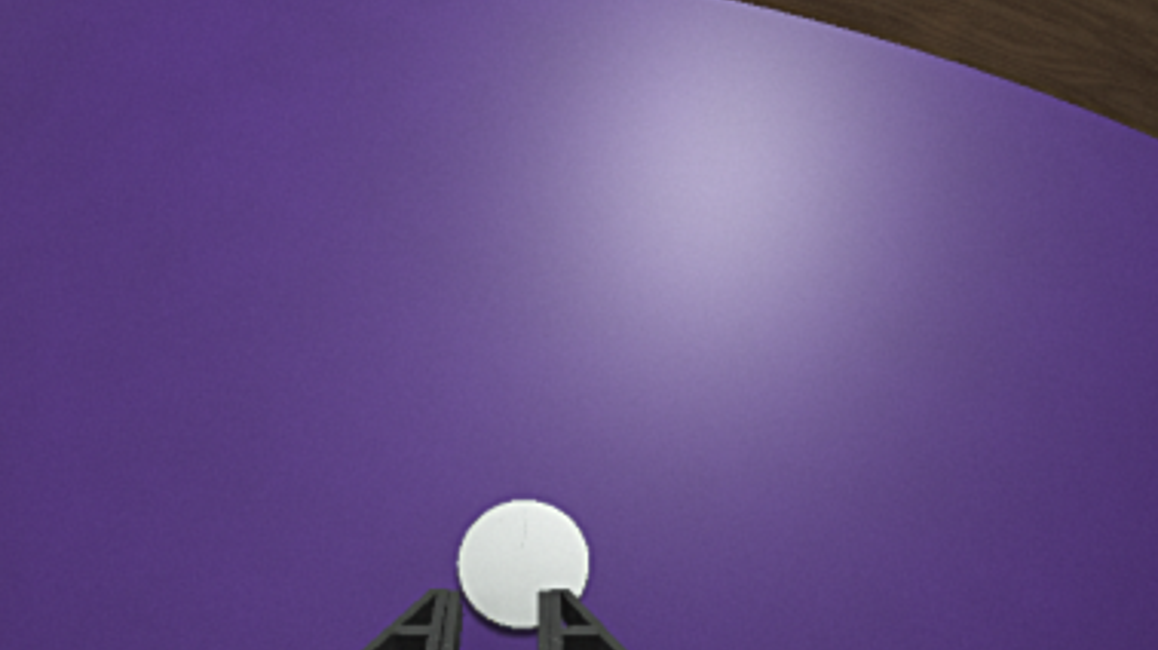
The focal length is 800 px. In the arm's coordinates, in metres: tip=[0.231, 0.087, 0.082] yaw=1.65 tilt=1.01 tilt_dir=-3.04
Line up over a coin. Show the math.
Coin: at (522, 562)
Where the gripper would land if lowered vertically: (507, 611)
Error right in the picture ≈ 0.003 m
Error up in the picture ≈ 0.009 m
Picture right, in the arm's axes = (cos(yaw), sin(yaw)) = (cos(1.65), sin(1.65)) = (-0.079, 0.997)
Picture up, in the arm's axes = (-sin(yaw), cos(yaw)) = (-0.997, -0.079)
Move = error right × picture right + error up × picture up = 0.003 × (-0.079, 0.997) + 0.009 × (-0.997, -0.079) = (-0.009, 0.002) m
New position = tip + move = (0.231, 0.087) + (-0.009, 0.002) = (0.222, 0.089) m
Length of the move = √((-0.009)² + 0.002²) = 0.009 m
Lined up before moving (within 0.02 m)? 0.009 < 0.02, so yes
